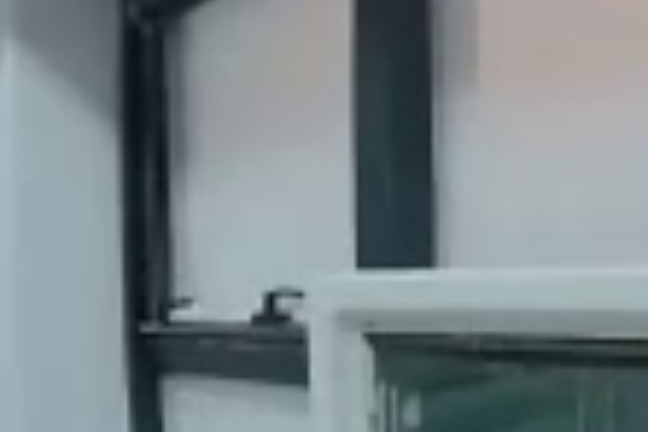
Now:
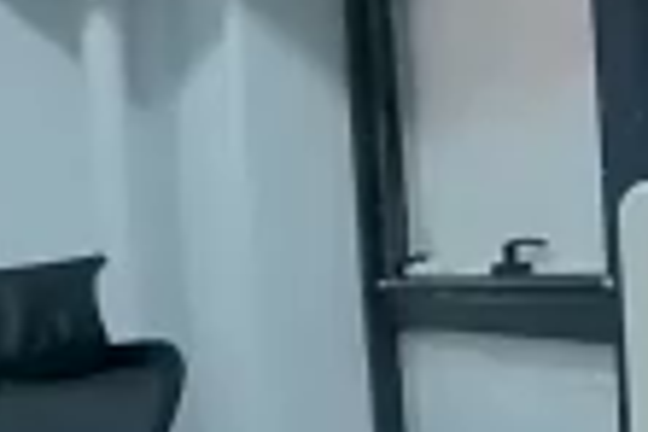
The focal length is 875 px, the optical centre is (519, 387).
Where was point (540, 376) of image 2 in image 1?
[289, 421]
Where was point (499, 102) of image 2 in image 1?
[264, 157]
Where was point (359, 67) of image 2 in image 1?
[131, 111]
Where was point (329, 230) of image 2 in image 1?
[94, 271]
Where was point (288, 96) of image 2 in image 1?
[59, 135]
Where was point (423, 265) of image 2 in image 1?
[185, 310]
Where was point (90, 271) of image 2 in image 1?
out of view
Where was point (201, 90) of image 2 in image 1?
out of view
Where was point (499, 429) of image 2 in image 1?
out of view
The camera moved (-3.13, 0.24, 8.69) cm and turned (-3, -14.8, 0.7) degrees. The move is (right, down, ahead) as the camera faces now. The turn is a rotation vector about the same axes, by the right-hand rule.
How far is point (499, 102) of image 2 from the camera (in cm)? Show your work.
In image 1: (264, 157)
Lens distortion: too large to triangulate
Estimated depth ≈ 154.9 cm
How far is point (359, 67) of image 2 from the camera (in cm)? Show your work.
In image 1: (131, 111)
Lens distortion: too large to triangulate
Estimated depth ≈ 186.0 cm
